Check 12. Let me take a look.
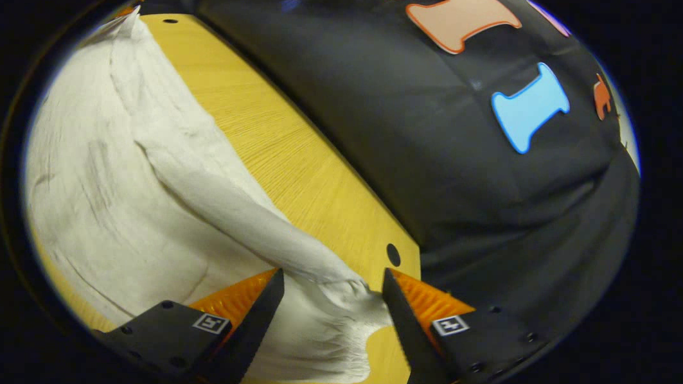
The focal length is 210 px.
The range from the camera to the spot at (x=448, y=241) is 604 millimeters.
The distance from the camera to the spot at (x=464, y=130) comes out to 384 millimeters.
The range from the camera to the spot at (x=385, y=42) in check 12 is 317 millimeters.
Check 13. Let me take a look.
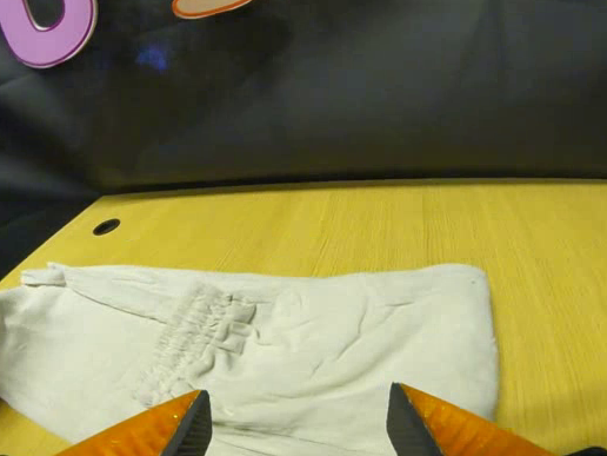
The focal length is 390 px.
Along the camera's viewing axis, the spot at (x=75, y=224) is 711 millimeters out.
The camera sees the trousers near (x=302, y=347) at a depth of 300 millimeters.
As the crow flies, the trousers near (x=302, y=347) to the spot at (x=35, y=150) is 690 millimeters.
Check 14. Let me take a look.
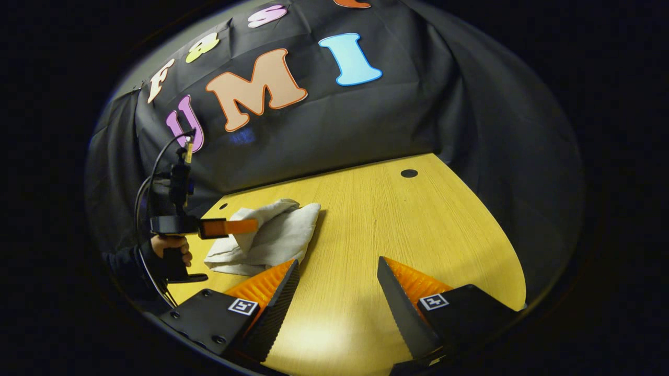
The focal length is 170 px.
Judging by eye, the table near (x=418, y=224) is 325 millimeters from the camera.
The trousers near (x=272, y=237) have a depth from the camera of 371 millimeters.
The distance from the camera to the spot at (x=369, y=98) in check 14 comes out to 492 millimeters.
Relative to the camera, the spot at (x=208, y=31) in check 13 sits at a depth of 468 millimeters.
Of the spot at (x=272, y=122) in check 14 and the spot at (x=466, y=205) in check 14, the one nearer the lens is the spot at (x=466, y=205) in check 14.
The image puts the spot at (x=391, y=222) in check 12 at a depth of 560 millimeters.
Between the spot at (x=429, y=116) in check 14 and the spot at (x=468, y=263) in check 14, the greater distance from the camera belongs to the spot at (x=429, y=116) in check 14.
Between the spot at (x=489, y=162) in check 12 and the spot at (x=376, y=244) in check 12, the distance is 354 millimeters.
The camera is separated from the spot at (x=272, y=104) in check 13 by 546 millimeters.
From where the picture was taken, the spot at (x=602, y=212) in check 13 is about 426 millimeters away.
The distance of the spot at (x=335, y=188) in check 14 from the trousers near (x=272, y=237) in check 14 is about 294 millimeters.
